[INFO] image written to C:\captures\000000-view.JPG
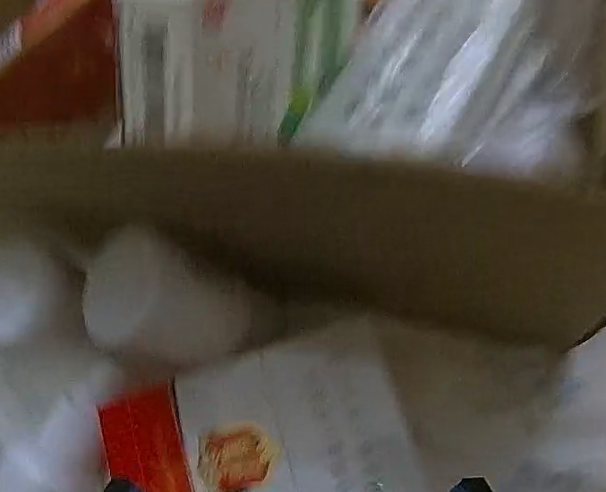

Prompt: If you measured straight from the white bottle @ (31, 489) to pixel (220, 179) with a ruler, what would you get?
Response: Around 12.0 centimeters

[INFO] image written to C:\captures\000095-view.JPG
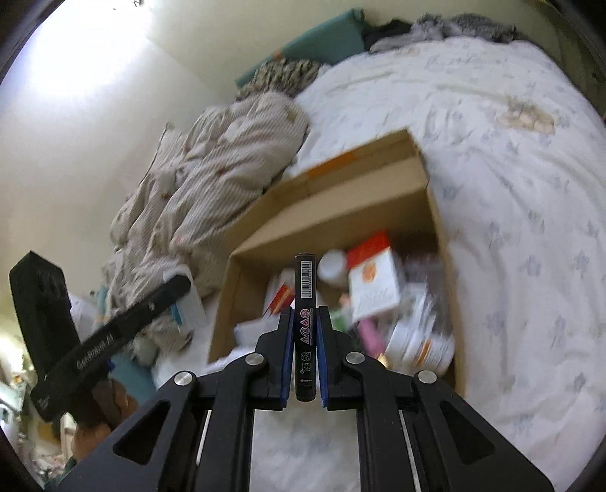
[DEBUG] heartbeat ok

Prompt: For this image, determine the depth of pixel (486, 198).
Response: Around 21.8 centimeters

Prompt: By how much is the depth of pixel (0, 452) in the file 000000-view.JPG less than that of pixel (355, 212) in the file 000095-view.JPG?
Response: 4.6 centimeters

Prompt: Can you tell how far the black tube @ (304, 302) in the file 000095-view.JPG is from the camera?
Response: Around 10.8 centimeters

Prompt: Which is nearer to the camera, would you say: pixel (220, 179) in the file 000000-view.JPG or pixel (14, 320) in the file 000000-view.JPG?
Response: Pixel (220, 179) in the file 000000-view.JPG

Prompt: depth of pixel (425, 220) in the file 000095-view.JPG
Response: Around 22.1 centimeters

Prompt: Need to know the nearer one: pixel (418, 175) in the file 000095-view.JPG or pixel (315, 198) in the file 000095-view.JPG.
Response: Pixel (418, 175) in the file 000095-view.JPG

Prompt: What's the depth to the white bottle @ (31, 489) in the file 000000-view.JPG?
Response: Around 14.4 centimeters

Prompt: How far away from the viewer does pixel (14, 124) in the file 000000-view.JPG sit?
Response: Around 21.7 centimeters

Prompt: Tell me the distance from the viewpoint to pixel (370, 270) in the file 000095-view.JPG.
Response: Around 24.1 centimeters

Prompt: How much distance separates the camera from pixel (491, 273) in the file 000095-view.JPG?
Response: Around 19.2 centimeters

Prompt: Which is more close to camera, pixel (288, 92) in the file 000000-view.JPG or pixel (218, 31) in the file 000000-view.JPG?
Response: Pixel (218, 31) in the file 000000-view.JPG

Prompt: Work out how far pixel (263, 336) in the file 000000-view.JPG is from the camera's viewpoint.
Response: Around 16.1 centimeters

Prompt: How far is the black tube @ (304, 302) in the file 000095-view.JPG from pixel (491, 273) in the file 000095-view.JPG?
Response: Around 21.8 centimeters

